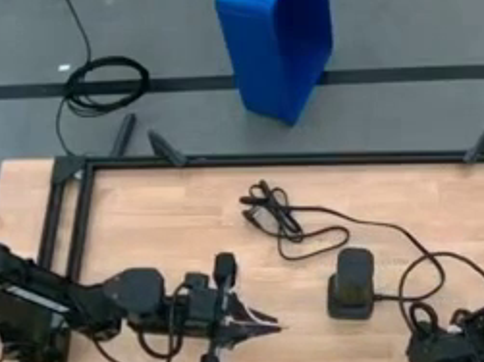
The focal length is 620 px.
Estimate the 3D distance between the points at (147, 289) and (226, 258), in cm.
13.4
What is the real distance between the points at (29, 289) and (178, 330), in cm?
20.0
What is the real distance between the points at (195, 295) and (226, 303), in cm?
8.2
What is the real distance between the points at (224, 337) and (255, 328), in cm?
4.5
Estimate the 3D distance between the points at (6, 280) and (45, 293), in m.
0.056
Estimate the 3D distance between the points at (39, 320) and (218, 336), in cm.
27.9
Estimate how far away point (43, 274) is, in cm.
77.3
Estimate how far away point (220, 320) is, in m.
0.871
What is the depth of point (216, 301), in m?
0.871
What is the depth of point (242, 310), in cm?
86.3
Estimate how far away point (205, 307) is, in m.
0.800
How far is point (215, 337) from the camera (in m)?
0.840
